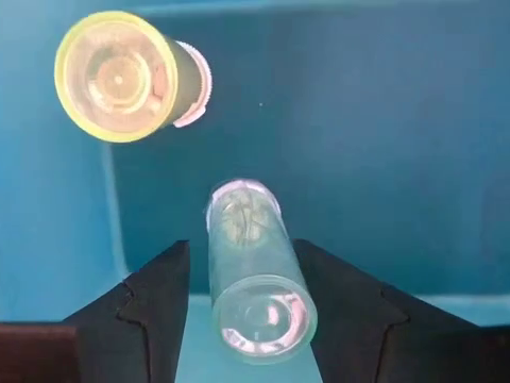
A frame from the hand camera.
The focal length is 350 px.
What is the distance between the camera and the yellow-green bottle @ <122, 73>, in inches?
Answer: about 2.3 in
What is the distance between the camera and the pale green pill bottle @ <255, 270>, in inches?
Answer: about 3.0 in
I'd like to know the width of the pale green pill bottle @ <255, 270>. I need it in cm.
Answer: about 2.2 cm
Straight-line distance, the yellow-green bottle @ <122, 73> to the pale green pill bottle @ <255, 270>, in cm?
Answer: about 4.9 cm
